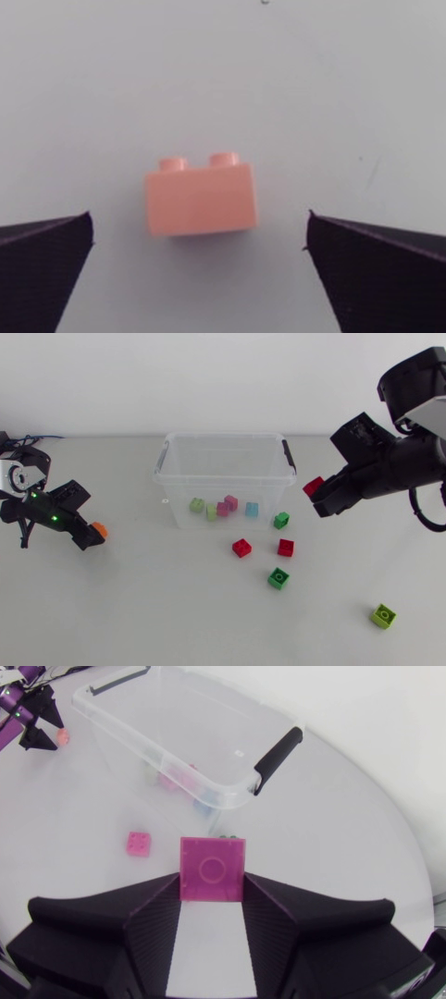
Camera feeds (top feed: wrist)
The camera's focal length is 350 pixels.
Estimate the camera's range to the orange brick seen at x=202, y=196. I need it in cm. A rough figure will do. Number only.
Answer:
10
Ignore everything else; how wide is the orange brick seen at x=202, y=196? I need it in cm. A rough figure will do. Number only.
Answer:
2
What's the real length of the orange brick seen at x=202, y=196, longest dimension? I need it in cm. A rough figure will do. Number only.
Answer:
3
